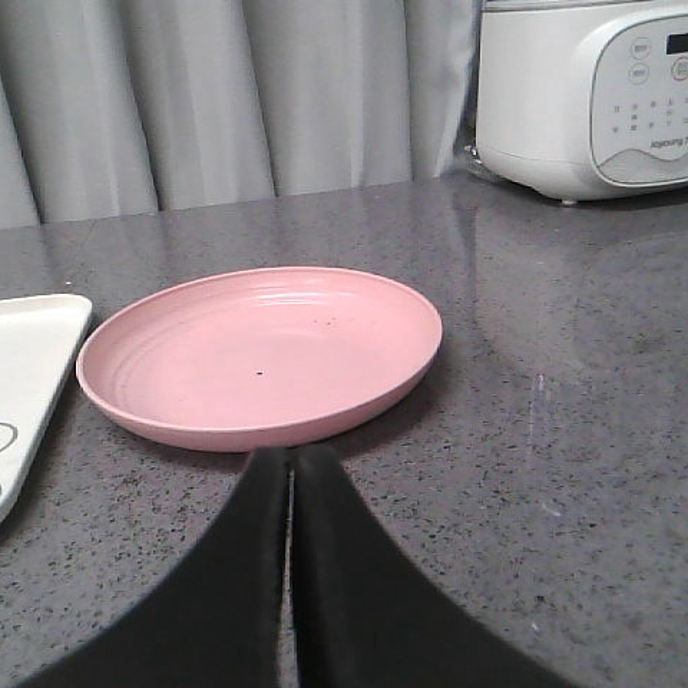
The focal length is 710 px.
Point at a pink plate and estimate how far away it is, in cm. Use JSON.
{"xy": [273, 357], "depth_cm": 41.2}
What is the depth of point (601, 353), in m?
0.395
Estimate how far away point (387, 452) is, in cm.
32.8
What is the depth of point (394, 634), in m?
0.067
